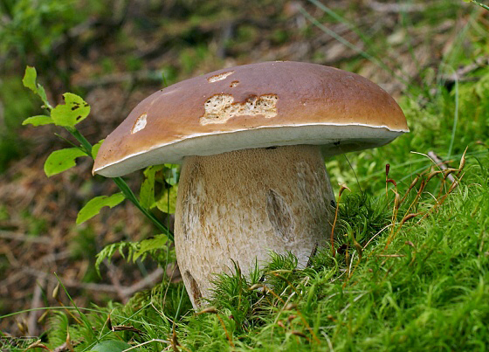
<question>Need the farther of the leaf stem near (140, 207) and the cap blemish near (233, 109) from the camera.
Options: the leaf stem | the cap blemish</question>
<answer>the leaf stem</answer>
<question>If you measured from the camera, would the brown mushroom cap near (253, 116) or the mushroom stem near (250, 211) be closer?
Options: the mushroom stem | the brown mushroom cap</question>
<answer>the brown mushroom cap</answer>
<question>farther from camera: point (61, 116) than point (333, 94)?
Options: No | Yes</question>
<answer>Yes</answer>
